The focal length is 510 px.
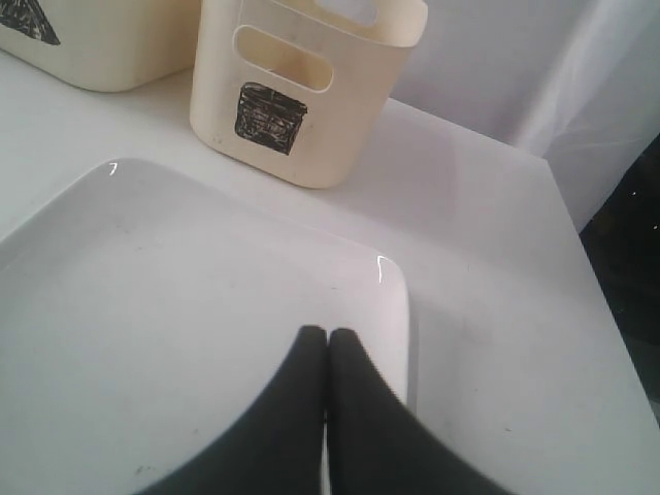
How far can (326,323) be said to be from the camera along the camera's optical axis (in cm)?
35.2

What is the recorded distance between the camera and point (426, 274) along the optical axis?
0.433 m

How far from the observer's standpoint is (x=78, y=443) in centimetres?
24.4

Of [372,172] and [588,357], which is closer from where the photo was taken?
[588,357]

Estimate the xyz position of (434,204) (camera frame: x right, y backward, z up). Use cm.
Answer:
(11.1, -53.0, 2.4)

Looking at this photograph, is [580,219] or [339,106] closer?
[339,106]

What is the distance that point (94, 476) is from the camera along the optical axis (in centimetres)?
23.5

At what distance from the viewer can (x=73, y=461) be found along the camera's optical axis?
0.237 metres

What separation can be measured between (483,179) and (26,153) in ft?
1.544

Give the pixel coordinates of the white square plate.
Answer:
(156, 310)

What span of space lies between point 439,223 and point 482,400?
200mm

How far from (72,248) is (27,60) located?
24.6 cm

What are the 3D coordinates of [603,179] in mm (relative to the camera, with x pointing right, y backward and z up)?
(416, -776, 72)

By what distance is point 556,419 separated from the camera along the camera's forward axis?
1.165ft

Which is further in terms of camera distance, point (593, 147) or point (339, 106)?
point (593, 147)

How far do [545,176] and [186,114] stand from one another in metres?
0.461

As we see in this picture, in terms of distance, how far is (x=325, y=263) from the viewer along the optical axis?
40.0 cm

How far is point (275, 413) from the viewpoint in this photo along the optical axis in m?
0.079
